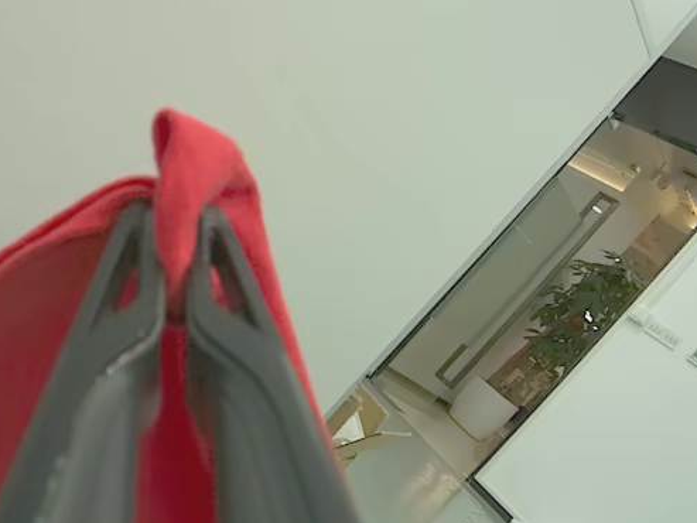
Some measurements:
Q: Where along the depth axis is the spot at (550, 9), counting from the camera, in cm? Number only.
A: 113.1
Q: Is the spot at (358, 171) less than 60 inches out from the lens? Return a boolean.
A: True
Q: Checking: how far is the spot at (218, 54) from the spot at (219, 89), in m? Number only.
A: 0.044
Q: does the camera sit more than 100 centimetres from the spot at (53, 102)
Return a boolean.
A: False
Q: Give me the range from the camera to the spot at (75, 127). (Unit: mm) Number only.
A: 681
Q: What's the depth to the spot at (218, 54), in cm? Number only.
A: 75.9
